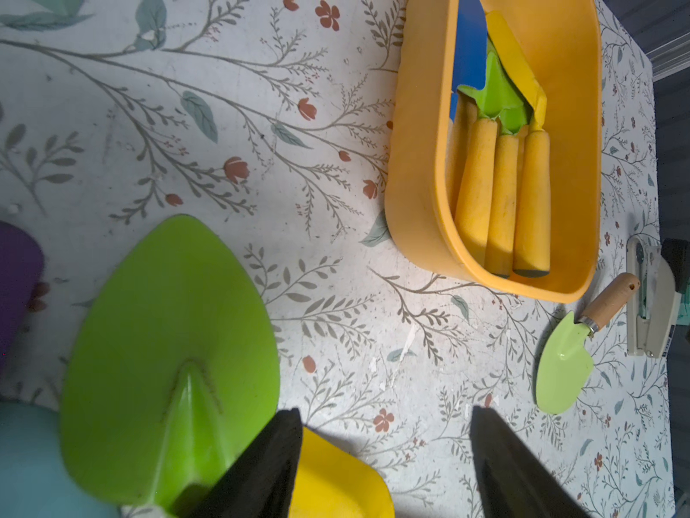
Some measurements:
> gap between jaw tips and the shallow yellow-orange plastic storage box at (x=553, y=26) (millimetres)? Digits only.
317
